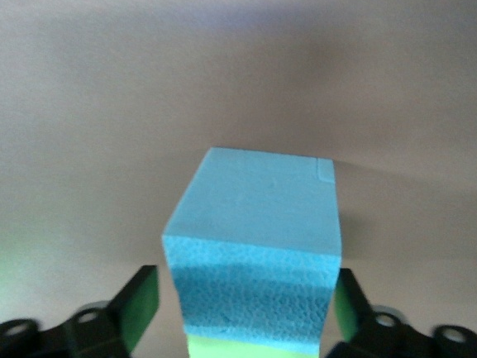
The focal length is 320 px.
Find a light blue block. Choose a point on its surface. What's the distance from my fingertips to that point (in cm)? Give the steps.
Where the fingertips would meet: at (247, 285), depth ≈ 16.4 cm
Light blue block: at (256, 211), depth ≈ 11.3 cm
Forward = object depth - fingertip depth = 11.3 - 16.4 = -5.1 cm
Right of the fingertips ≈ 0.7 cm
Down from the fingertips ≈ -4.6 cm
Distance = √(forward² + right² + down²) = √((-5.1)² + 0.7² + (-4.6)²) = 6.9 cm
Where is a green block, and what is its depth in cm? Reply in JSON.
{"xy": [248, 347], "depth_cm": 13.2}
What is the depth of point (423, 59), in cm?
11.8
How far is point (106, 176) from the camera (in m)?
0.170
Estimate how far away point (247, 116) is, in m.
0.139
